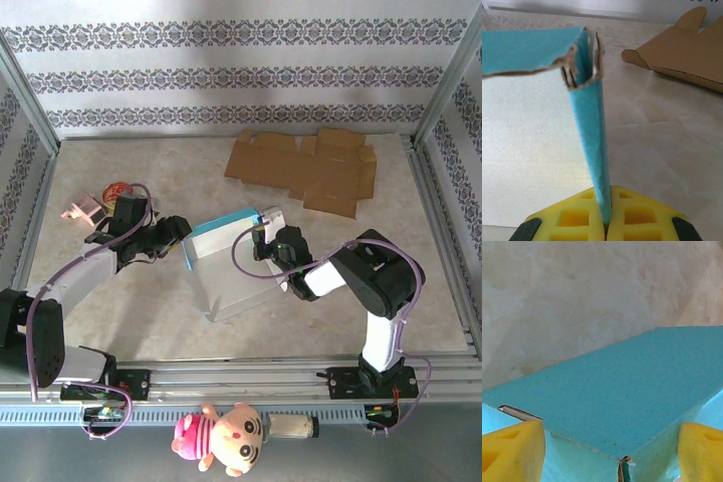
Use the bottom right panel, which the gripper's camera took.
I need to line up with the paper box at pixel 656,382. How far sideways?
2.2 cm to the right.
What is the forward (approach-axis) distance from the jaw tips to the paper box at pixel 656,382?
4.4 cm.
